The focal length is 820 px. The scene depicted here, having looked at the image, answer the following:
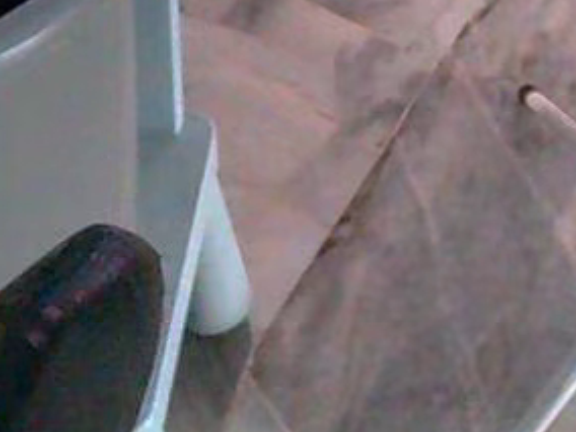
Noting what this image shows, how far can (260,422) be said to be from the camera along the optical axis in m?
0.79

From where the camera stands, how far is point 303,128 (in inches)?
39.35

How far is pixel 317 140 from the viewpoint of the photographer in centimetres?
99.0

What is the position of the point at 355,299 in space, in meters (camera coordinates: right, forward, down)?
(0.075, 0.873, 0.089)

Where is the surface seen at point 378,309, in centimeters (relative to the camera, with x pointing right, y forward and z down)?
(9.8, 86.7, 9.9)

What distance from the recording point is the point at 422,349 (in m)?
0.84

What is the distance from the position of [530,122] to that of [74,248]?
3.270ft

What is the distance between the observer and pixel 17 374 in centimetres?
6.8

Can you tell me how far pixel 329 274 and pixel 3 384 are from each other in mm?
825

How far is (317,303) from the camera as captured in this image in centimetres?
86.8

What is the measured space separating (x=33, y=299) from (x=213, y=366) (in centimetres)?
76.4

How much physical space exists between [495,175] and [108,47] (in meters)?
0.72

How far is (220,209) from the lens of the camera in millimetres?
748

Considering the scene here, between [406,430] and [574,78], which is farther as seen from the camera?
[574,78]

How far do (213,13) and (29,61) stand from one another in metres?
0.87

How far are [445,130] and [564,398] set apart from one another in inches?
15.67

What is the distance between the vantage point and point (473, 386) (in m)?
0.82

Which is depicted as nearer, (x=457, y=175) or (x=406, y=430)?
(x=406, y=430)

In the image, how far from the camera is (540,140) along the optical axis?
1005mm

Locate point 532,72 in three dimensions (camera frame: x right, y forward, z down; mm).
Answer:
(331, 1076, -194)
